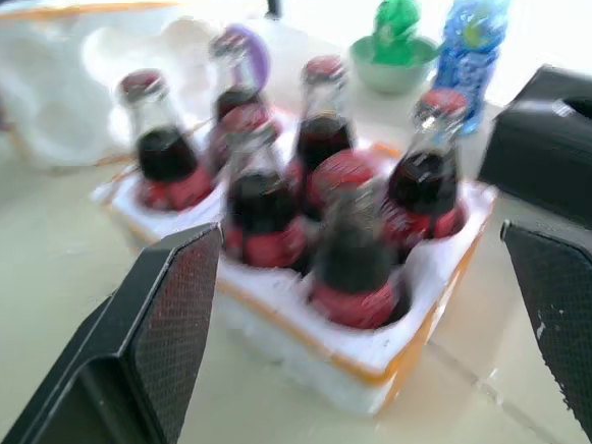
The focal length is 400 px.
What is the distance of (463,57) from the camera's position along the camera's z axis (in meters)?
0.44

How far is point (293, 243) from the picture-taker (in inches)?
9.75

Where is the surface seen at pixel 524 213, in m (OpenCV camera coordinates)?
(0.227, -0.009, 0.393)

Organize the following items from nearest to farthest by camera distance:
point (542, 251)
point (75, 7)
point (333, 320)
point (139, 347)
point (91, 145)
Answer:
point (139, 347)
point (542, 251)
point (333, 320)
point (75, 7)
point (91, 145)

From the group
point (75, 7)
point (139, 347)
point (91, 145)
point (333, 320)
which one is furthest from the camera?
point (91, 145)

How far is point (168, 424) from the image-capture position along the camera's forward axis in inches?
2.65

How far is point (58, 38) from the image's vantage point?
393mm

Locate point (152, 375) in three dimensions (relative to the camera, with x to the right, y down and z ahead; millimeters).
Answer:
(-22, 24, 62)

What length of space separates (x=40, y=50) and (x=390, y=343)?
429 millimetres

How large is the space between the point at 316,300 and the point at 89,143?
0.38 m

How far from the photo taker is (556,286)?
0.08m

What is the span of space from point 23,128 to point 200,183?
0.29 m

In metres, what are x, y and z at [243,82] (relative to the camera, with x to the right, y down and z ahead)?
(-0.040, -0.105, 0.303)

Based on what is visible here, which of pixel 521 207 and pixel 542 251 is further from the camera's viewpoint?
pixel 521 207

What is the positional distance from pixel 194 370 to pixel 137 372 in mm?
23

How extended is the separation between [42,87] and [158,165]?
25.6cm

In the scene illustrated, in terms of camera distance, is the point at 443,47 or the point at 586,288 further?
the point at 443,47

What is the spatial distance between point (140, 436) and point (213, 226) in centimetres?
4.7

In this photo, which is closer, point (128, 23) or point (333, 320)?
point (333, 320)

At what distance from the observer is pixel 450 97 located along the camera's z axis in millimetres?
222

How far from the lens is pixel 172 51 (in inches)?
17.08

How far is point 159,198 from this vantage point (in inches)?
11.03

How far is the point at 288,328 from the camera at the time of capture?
21.5 cm
